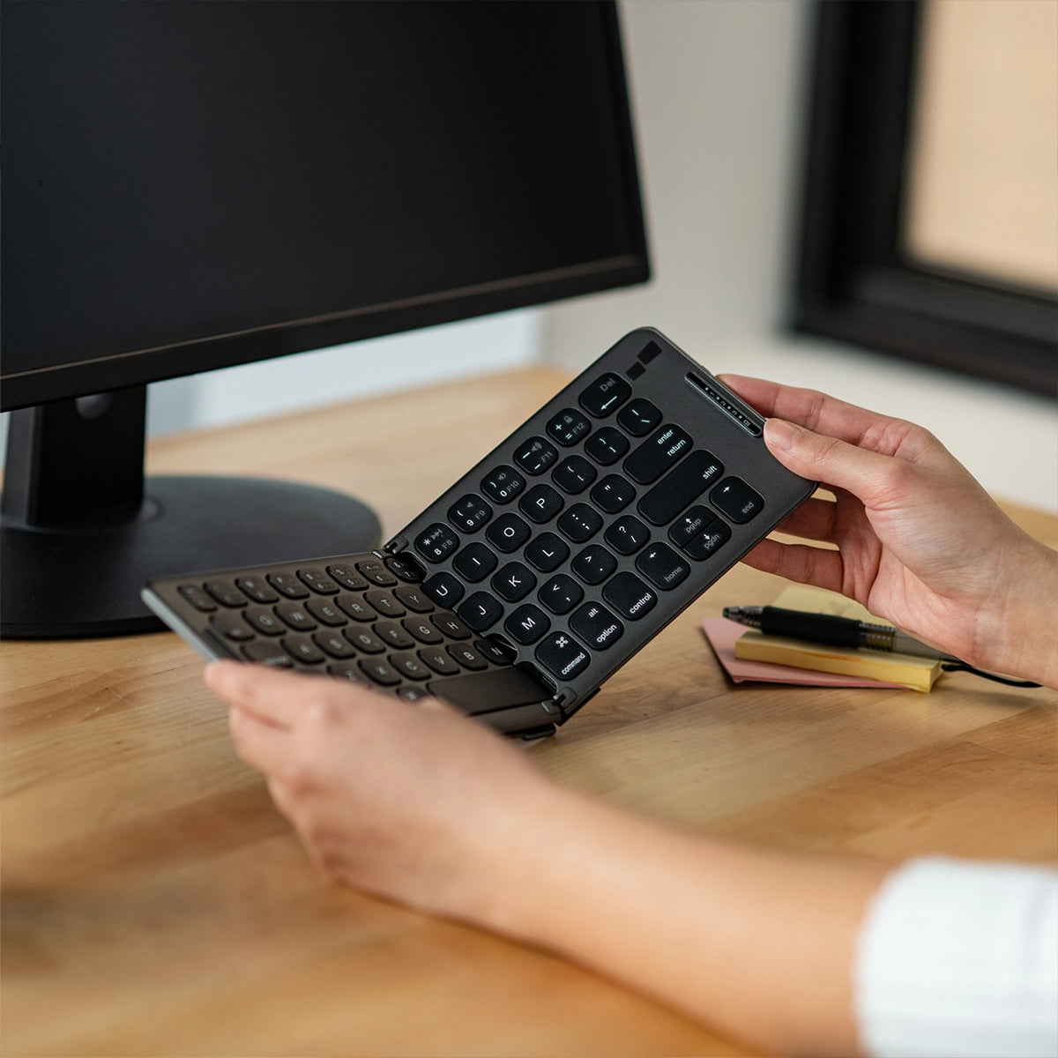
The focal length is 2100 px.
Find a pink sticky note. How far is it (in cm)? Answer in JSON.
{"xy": [769, 670], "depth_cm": 85.7}
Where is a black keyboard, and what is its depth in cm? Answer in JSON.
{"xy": [525, 551], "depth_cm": 82.9}
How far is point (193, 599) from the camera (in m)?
0.76
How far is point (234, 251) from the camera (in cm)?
88.7
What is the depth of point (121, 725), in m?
0.80
